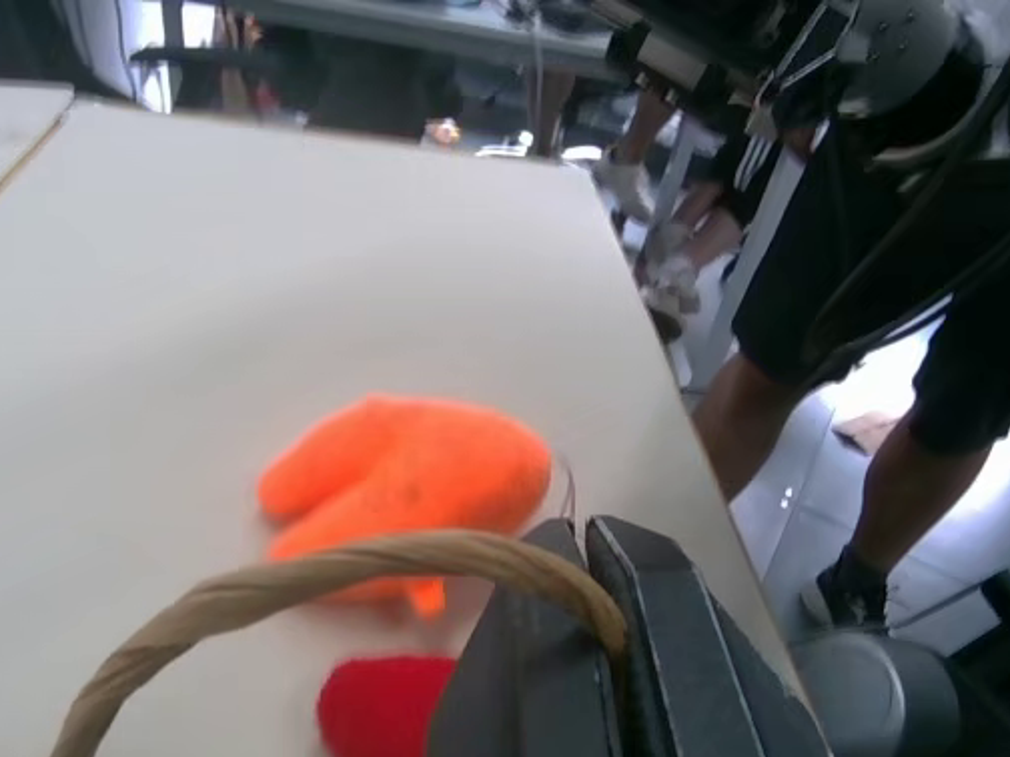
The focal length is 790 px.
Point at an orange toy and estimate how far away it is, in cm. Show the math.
Position in the image: (389, 465)
Opposite edges: (259, 484), (550, 452)
Apparent size = √((550 − 259)² + (484 − 452)²) = 293 px
Physical size ≈ 11.6 cm
Distance from the camera = focal length × physical size ÷ apparent size = 790 × 11.6 ÷ 293 = 31.3 cm
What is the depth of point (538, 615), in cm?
7.1
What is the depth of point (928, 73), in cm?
29.0
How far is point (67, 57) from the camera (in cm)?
102.4
